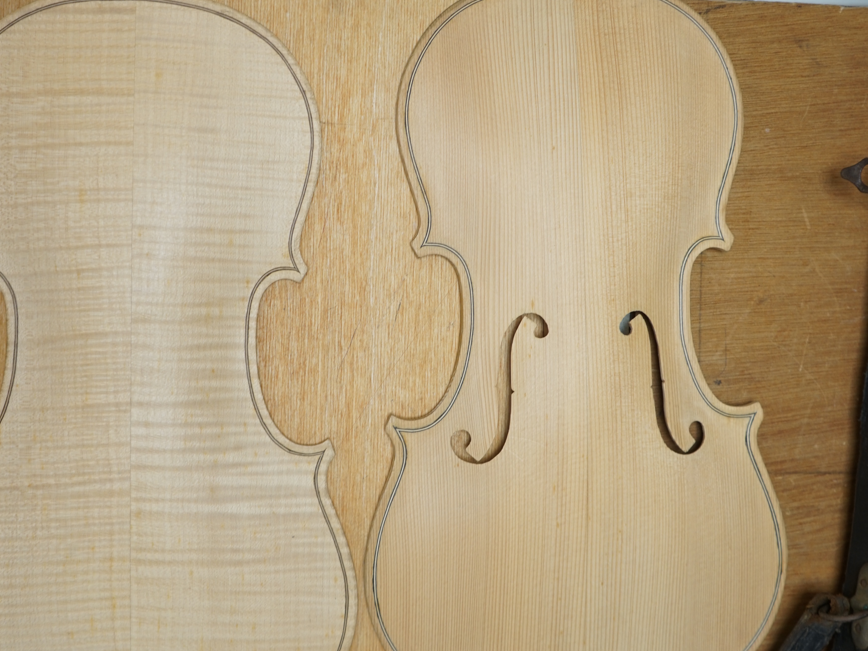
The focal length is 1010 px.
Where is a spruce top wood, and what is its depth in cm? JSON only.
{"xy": [564, 366], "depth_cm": 48.1}
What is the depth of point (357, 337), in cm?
51.6
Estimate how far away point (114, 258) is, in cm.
46.8
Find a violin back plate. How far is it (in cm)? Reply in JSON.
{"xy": [126, 391], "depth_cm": 46.8}
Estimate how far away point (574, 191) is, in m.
0.486
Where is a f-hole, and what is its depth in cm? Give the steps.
Position in the image: (502, 396)
Opposite edges: (473, 461), (532, 312)
Size in pixels = √((532 - 473)² + (461 - 312)²) = 160 px
Actual size ≈ 7.6 cm
Depth = focal length · actual size / size in pixels = 1010 · 7.6 / 160 = 48.0 cm
